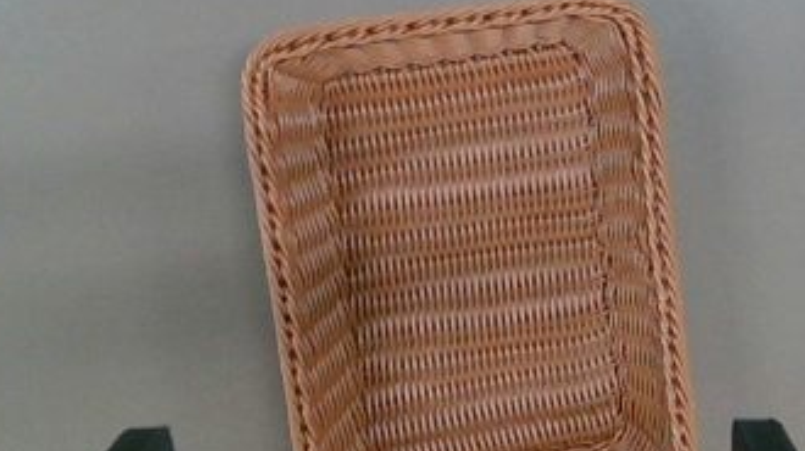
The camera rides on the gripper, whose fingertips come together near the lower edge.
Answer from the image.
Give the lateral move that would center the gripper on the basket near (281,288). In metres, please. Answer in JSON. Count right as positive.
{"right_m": -0.128}
